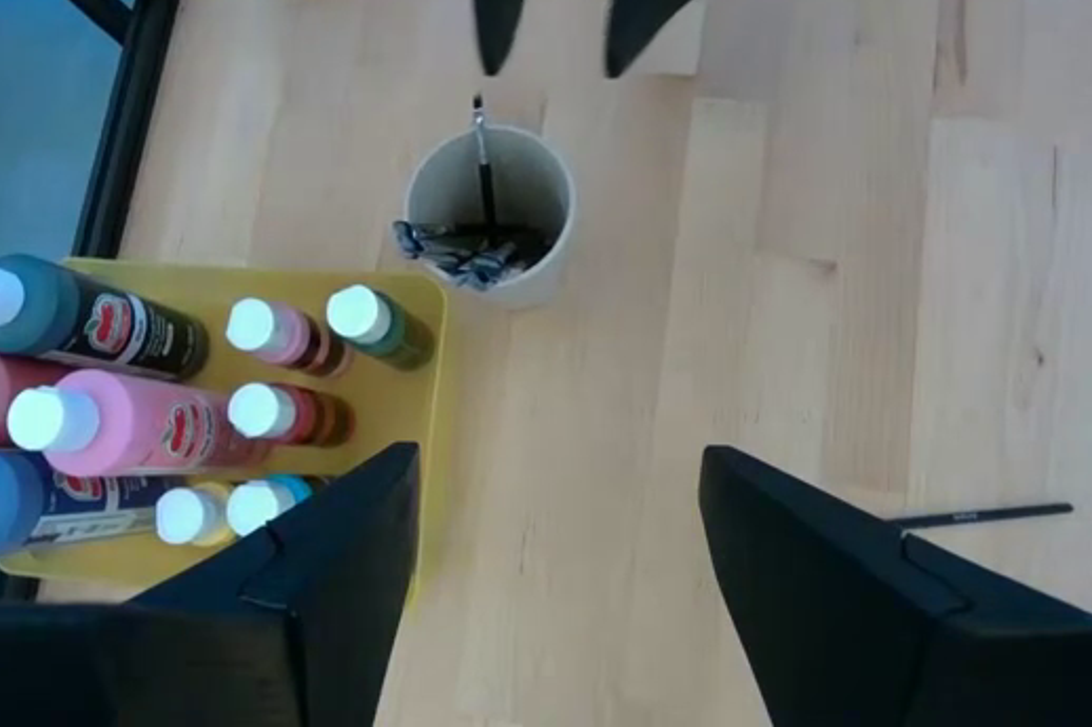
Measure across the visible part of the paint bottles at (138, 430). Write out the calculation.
Real size ≈ 4.7 cm
Edges: (138, 378), (138, 475)
Size in pixels = 475 - 378 = 97 px
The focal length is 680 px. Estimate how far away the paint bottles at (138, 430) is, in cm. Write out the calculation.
Distance from the camera = focal length * real size / size in pixels = 680 * 4.7 / 97 = 32.9 cm
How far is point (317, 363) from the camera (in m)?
0.401
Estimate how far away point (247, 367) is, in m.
0.451
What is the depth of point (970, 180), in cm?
40.3
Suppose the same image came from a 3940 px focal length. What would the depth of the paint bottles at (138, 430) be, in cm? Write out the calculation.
Distance from the camera = focal length * real size / size in pixels = 3940 * 4.7 / 97 = 190.9 cm
